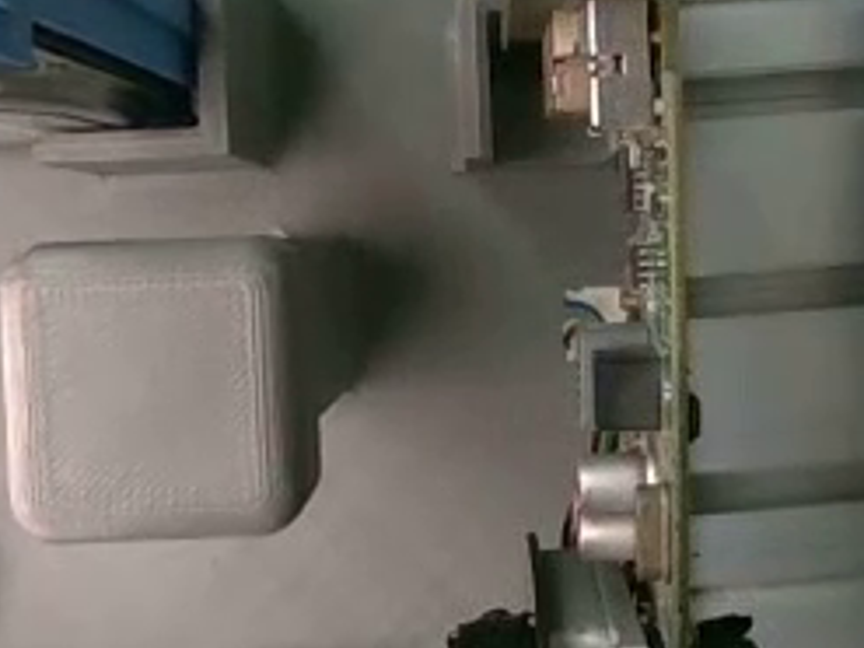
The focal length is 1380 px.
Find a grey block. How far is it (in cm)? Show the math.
Location: (166, 359)
Endpoints: (166, 241), (177, 539)
Size in the image = √((177 − 166)² + (539 − 241)²) = 298 px
True size ≈ 2.9 cm
Distance from the camera = focal length × true size / size in the image = 1380 × 2.9 / 298 = 13.4 cm
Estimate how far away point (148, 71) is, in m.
0.210
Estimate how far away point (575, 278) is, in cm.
27.5
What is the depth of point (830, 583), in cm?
28.0
